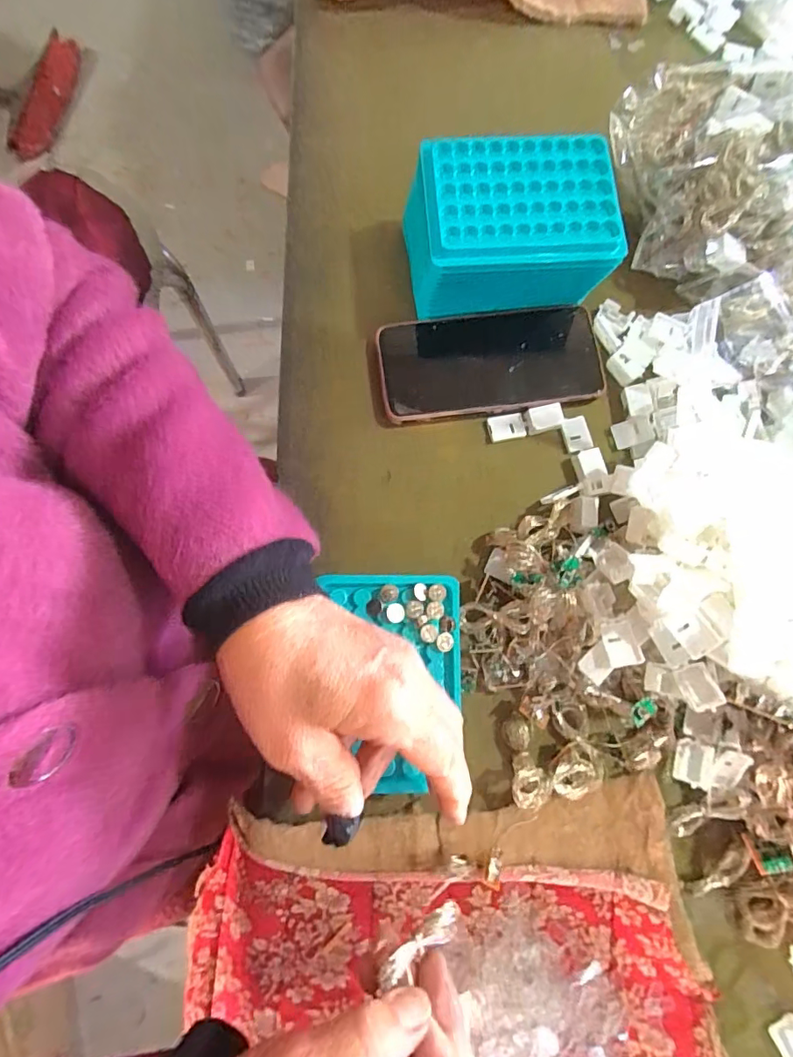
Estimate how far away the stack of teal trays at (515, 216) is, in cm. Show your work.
Edges: (401, 226), (624, 226)
True size ≈ 16.3 cm
Size in pixels = 624 - 401 = 223 px
Focal length ≈ 490 px
Distance = focal length × true size / size in pixels = 490 × 16.3 / 223 = 35.8 cm
